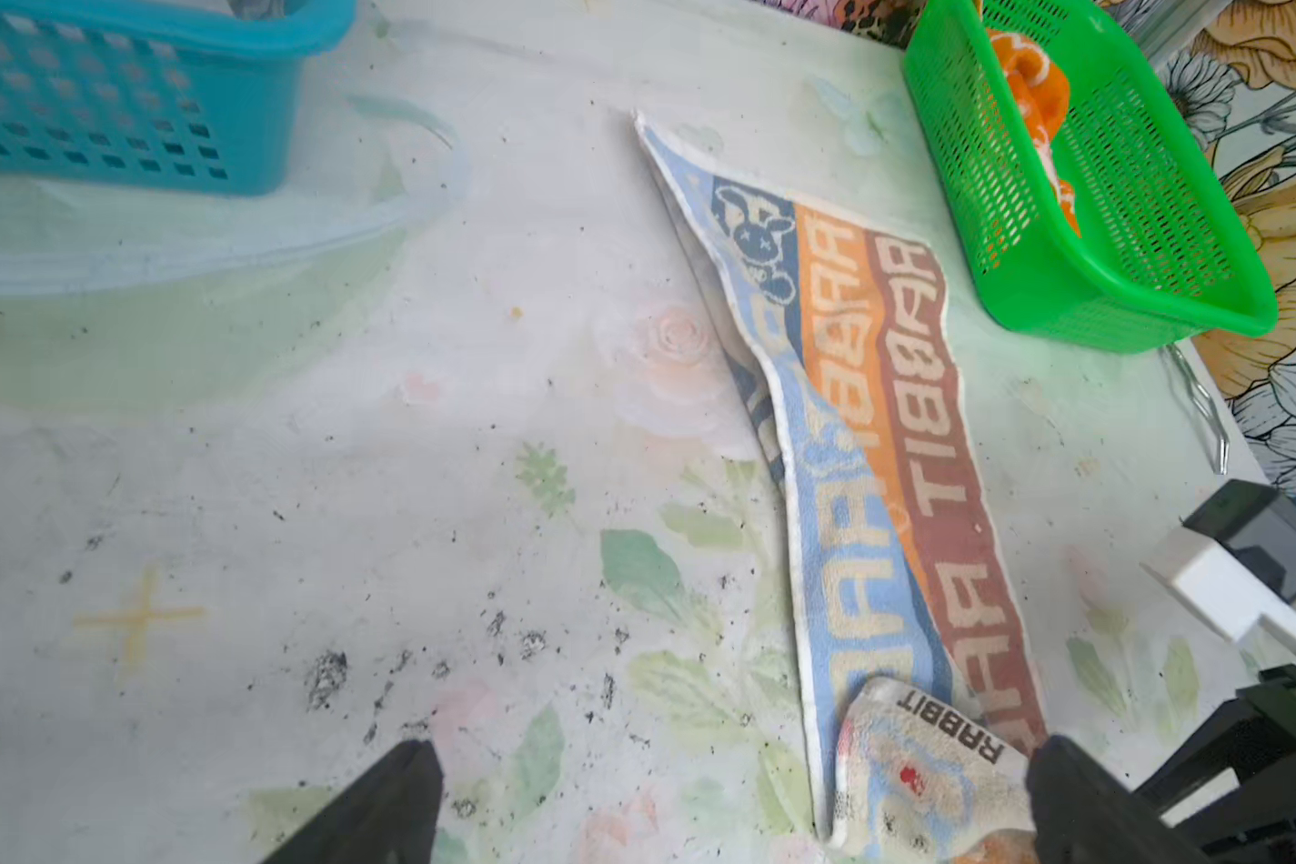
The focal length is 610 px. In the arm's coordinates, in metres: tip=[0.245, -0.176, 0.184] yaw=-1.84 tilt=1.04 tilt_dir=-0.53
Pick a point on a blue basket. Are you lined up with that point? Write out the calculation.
Blue basket: pixel (40, 75)
Where the gripper would land if it went straight down: (540, 799)
Gap right in the picture ≈ -0.204 m
Gap up in the picture ≈ 0.199 m
Picture right, in the arm's axes = (cos(yaw), sin(yaw)) = (cos(-1.84), sin(-1.84)) = (-0.266, -0.964)
Picture up, in the arm's axes = (-sin(yaw), cos(yaw)) = (0.964, -0.266)
Move = gap right × picture right + gap up × picture up = -0.204 × (-0.266, -0.964) + 0.199 × (0.964, -0.266) = (0.246, 0.144) m
Target = tip + move = (0.245, -0.176) + (0.246, 0.144) = (0.491, -0.032) m
Distance to move = √(0.246² + 0.144²) = 0.285 m
Lined up (within 0.02 m)? 0.285 ≥ 0.02, so no
